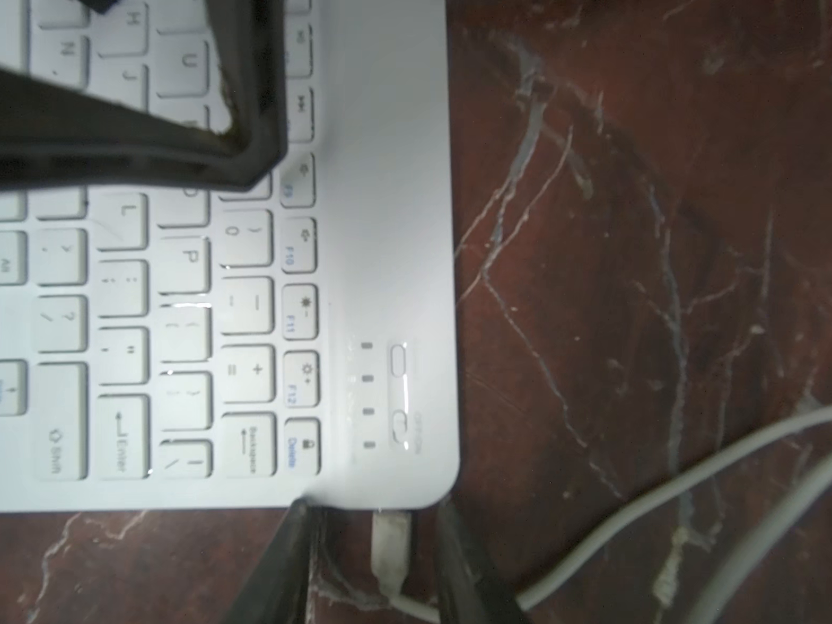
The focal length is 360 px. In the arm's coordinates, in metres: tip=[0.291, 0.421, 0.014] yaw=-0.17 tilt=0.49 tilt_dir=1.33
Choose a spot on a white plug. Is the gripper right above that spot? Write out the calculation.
White plug: pixel (391, 546)
Going straight down, the gripper lands at: (372, 516)
Offset right in the picture ≈ 0.005 m
Offset up in the picture ≈ -0.006 m
Picture right, in the arm's axes = (cos(yaw), sin(yaw)) = (cos(-0.17), sin(-0.17)) = (0.986, -0.169)
Picture up, in the arm's axes = (-sin(yaw), cos(yaw)) = (0.169, 0.986)
Move = offset right × picture right + offset up × picture up = 0.005 × (0.986, -0.169) + (-0.006) × (0.169, 0.986) = (0.004, -0.007) m
Target = tip + move = (0.291, 0.421) + (0.004, -0.007) = (0.295, 0.414) m
Distance to move = √(0.004² + (-0.007)²) = 0.008 m
Lined up (within 0.02 m)? 0.008 < 0.02, so yes
